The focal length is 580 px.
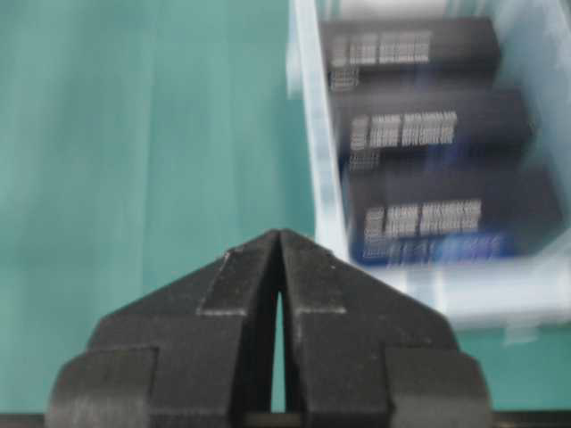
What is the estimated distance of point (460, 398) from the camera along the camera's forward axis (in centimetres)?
7.7

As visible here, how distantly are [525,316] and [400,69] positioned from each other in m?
0.21

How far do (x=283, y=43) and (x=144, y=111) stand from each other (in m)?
0.16

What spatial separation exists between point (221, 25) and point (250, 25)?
29 millimetres

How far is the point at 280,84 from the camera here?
56.4 cm

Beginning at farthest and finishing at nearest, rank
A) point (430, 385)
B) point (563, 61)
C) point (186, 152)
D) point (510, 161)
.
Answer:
point (186, 152) > point (510, 161) > point (563, 61) > point (430, 385)

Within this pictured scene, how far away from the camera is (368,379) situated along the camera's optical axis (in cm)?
7.8

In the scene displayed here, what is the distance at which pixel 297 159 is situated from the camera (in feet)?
1.73

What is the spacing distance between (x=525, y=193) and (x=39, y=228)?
0.39 meters

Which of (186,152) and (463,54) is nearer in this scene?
(463,54)

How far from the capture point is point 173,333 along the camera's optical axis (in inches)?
3.33

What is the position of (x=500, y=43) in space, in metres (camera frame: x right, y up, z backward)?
(0.183, 0.150, -0.486)

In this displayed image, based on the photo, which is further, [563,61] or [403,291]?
[563,61]

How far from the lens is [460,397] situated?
0.08 meters

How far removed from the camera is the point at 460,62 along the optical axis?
443mm

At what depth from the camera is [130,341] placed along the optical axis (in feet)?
0.27

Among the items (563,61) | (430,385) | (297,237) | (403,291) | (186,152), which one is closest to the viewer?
(430,385)

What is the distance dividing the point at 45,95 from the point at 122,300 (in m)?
0.23

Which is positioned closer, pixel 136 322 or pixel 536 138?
pixel 136 322

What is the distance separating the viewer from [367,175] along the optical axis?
38.5 cm

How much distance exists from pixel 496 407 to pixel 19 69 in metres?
0.53

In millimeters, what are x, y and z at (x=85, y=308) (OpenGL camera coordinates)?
(-159, -71, -468)

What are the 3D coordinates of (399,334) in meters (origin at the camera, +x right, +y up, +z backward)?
(0.017, -0.016, -0.083)
